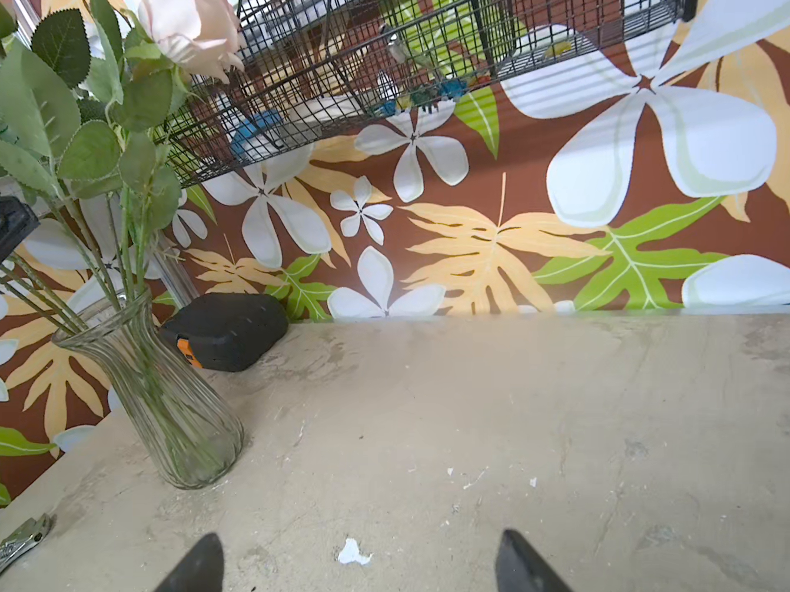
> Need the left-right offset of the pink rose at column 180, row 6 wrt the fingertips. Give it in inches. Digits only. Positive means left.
4.3
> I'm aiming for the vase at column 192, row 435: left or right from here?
left
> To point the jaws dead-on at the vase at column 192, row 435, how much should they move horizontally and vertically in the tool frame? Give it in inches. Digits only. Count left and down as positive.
[7.2, 8.0]
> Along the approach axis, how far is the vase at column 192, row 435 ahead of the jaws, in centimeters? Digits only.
27.5
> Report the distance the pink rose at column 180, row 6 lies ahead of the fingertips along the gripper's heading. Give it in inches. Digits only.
9.1
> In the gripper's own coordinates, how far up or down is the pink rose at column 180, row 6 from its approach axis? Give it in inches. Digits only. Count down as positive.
-5.6
